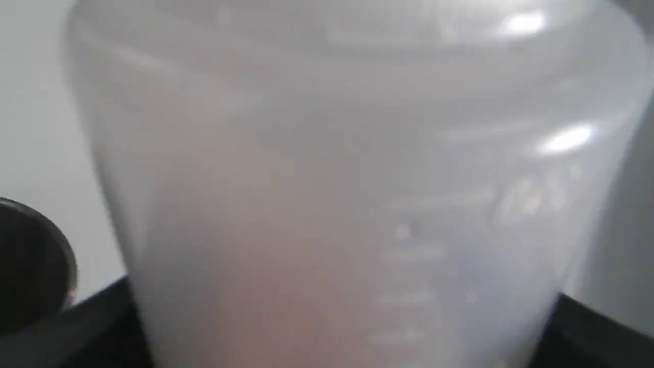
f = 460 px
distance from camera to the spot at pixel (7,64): 42.3 cm.
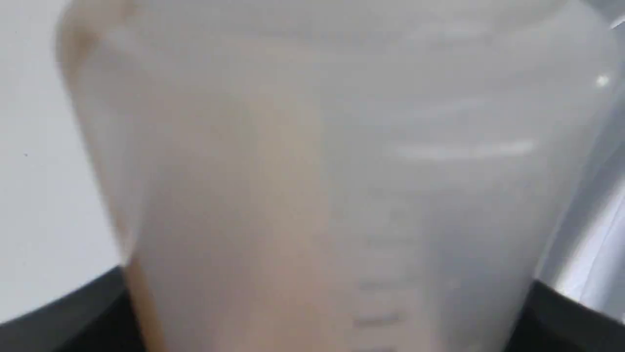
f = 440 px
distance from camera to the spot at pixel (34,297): 29.0 cm.
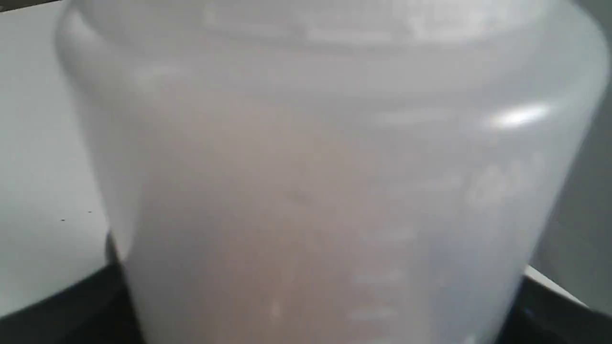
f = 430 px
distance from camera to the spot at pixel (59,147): 48.4 cm.
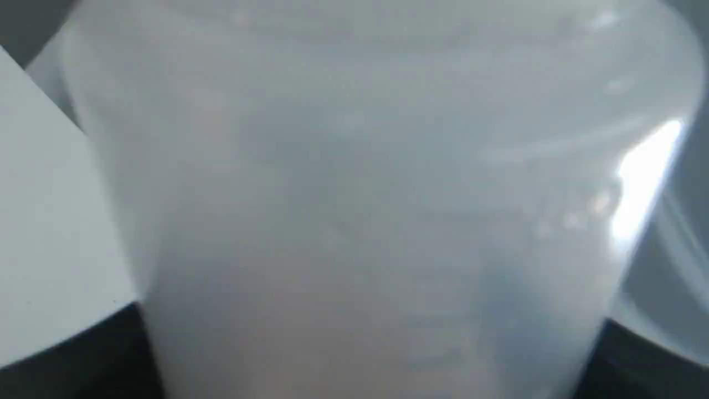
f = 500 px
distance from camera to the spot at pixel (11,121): 35.3 cm.
